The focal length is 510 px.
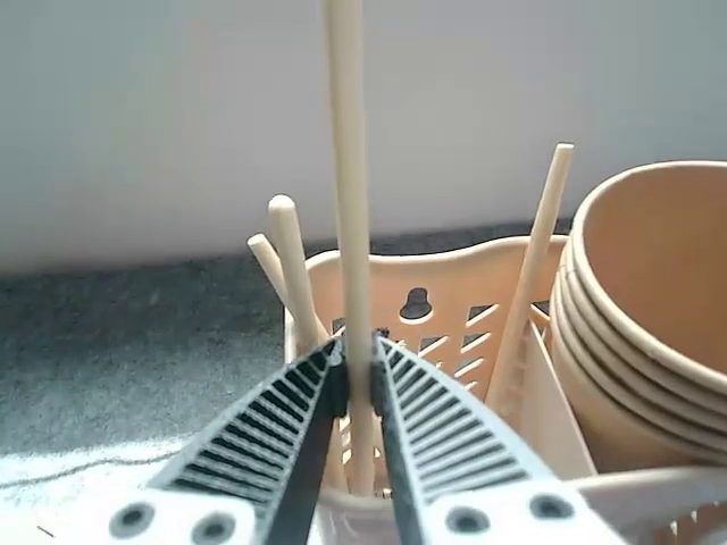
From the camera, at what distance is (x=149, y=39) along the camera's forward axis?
0.901 feet

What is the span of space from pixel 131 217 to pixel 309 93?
0.151 meters

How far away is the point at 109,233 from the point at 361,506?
316 millimetres

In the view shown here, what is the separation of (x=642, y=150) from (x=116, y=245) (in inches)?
15.59

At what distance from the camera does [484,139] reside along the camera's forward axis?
35.9 centimetres

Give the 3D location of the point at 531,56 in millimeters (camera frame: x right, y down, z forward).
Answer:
(104, -134, 318)

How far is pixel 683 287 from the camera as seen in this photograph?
165 mm

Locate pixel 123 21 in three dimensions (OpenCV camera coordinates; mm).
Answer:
(-125, -130, 266)

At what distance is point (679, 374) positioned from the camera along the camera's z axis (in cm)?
10.3

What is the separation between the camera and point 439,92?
32.7 centimetres

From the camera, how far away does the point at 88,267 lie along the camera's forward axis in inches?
14.78

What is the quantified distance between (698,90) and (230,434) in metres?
0.399

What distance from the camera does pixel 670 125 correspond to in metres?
0.375

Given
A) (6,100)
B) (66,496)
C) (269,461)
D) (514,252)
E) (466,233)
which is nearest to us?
(269,461)

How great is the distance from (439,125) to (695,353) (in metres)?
0.222

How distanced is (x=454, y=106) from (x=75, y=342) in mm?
289

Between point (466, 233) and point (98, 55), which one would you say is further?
point (466, 233)

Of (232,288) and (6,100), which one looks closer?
(6,100)

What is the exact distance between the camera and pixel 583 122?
14.25 inches

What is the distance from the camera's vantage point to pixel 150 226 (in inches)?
14.22

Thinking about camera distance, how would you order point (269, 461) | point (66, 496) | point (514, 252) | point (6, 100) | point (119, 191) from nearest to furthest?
point (269, 461), point (514, 252), point (66, 496), point (6, 100), point (119, 191)

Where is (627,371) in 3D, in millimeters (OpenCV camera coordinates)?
(58, 22, 112)
